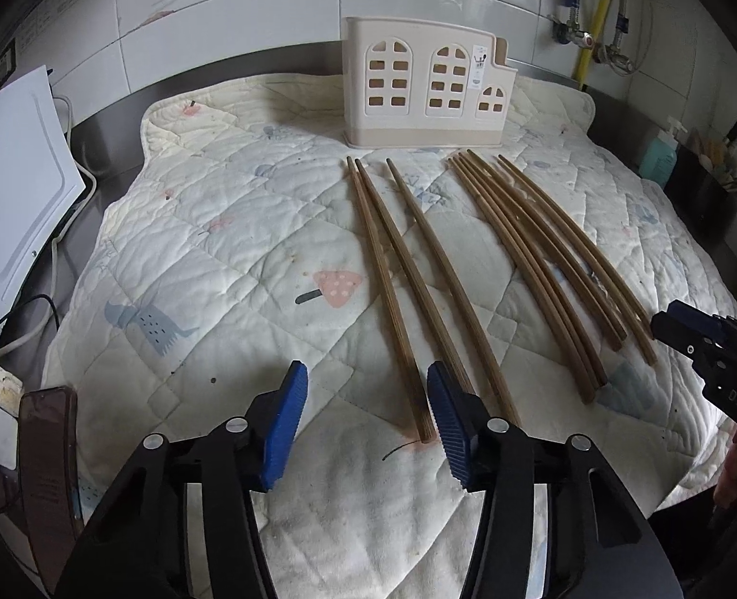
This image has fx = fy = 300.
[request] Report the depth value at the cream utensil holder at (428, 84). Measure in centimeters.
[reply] Around 22.7 cm.
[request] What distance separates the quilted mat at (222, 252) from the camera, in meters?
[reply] 0.181 m, roughly.
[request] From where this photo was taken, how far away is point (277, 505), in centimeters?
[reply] Maybe 9.4 cm.
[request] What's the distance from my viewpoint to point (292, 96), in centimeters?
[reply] Estimated at 31.7 cm.
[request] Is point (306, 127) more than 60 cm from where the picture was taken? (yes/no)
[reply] no
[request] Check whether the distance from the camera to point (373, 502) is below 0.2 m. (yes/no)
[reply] yes
